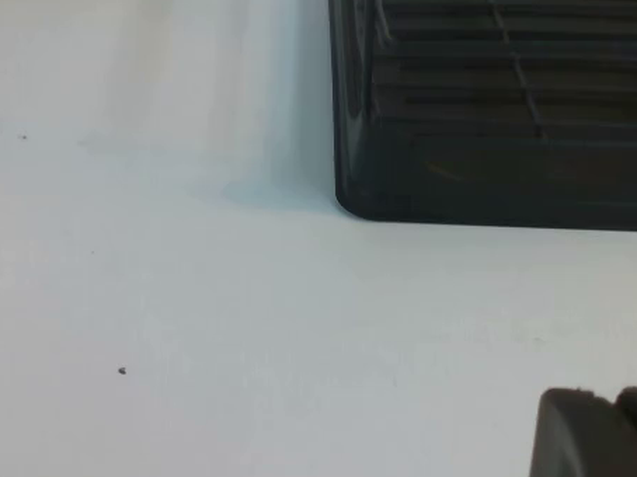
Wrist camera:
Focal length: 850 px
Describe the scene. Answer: A black plastic object with a slatted, grid-like inside and a rounded corner rests on a white surface. The surface has a few small dark specks, and a dark grey gripper tip shows at the bottom right.
The surface at column 180, row 198 from the white table at pixel column 115, row 277, distance in inches? Just the number. Answer: 2.2
Distance, the surface at column 136, row 340 to the surface at column 442, row 392 in inches? Just the number. Answer: 4.6
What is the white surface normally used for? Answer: It is normally used as a flat place to put things on or work at.
the depth at the white table at pixel column 115, row 277 in inches? Just the number. Answer: 13.8
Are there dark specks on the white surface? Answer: Yes, there are a few.
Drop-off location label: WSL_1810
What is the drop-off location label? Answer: The drop-off location label is WSL_1810.
How far apart are the surface at column 250, row 407 and the surface at column 435, row 364 in real space, point to point in inches? Just the number. Answer: 2.8
